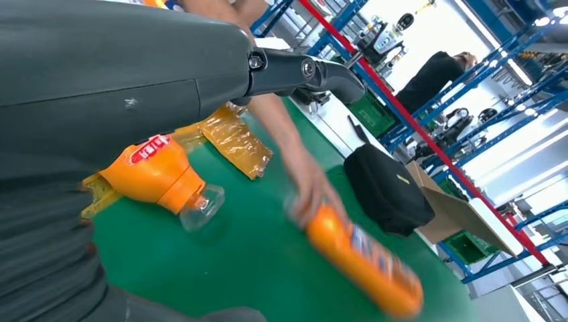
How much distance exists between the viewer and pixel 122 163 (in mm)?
268
